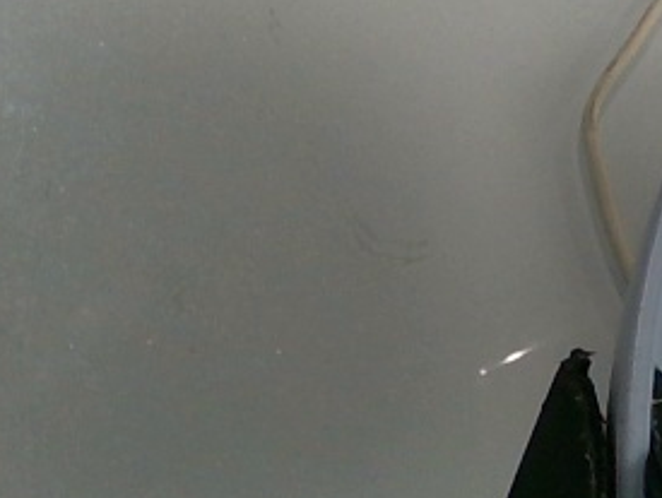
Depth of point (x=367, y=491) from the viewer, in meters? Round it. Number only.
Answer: 0.34
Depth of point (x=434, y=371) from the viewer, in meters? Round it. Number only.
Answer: 0.36
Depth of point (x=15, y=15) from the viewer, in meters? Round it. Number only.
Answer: 0.36
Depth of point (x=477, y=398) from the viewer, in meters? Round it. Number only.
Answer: 0.37
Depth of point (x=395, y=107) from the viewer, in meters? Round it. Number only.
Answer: 0.40
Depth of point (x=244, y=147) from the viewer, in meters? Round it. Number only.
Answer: 0.37
